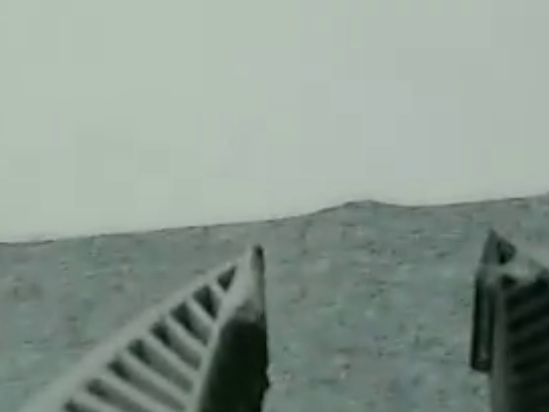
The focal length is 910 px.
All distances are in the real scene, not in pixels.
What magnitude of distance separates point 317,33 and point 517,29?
0.101 metres

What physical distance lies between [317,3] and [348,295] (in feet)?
0.482

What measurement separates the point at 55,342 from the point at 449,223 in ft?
0.647

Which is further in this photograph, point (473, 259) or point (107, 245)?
point (107, 245)

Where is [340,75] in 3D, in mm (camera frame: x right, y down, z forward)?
(34, -67, 466)

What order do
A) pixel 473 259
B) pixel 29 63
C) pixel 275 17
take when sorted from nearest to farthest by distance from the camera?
pixel 473 259 < pixel 275 17 < pixel 29 63

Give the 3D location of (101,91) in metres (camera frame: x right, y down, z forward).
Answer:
(-0.093, -0.062, 0.501)

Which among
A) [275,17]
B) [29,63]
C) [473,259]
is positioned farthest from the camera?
[29,63]

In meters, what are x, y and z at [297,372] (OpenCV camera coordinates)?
(0.010, 0.067, 0.381)

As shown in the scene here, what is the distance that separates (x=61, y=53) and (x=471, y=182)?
0.230 meters

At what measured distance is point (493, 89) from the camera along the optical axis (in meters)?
0.451

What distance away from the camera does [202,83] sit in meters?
0.485

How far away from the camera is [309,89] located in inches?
18.64

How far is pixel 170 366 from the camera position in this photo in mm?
101

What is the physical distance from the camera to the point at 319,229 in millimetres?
483

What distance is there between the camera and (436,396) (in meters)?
0.349

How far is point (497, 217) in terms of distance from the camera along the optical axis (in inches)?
17.89

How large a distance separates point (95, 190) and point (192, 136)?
0.069m

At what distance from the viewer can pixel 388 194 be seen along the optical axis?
489 mm

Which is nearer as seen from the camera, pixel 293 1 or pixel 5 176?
pixel 293 1

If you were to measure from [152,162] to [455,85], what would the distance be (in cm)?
17.3

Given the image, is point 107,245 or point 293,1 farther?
point 107,245

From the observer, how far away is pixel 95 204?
532 millimetres
